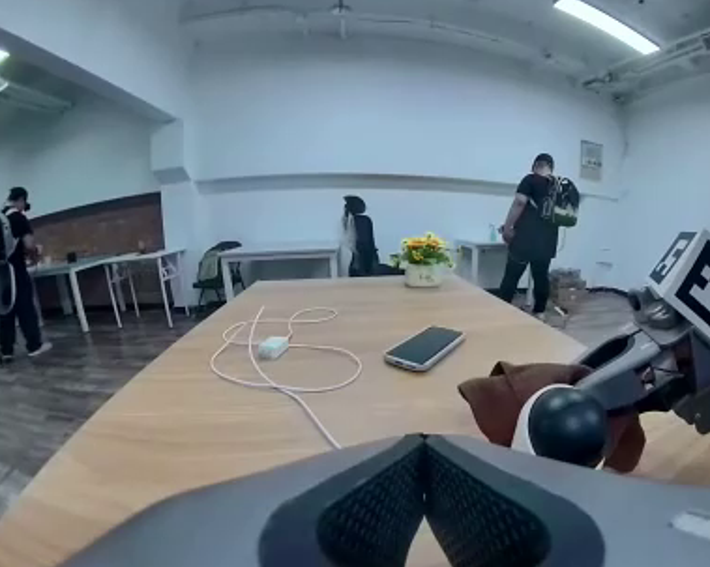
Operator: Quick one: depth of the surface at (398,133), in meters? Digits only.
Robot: 2.876
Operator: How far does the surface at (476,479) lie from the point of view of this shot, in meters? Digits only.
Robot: 0.063
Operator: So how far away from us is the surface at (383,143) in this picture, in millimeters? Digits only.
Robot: 2906
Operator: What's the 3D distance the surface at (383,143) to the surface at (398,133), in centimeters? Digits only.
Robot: 19.5
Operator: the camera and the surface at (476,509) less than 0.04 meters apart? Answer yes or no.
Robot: no
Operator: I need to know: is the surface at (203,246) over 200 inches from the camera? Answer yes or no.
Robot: no
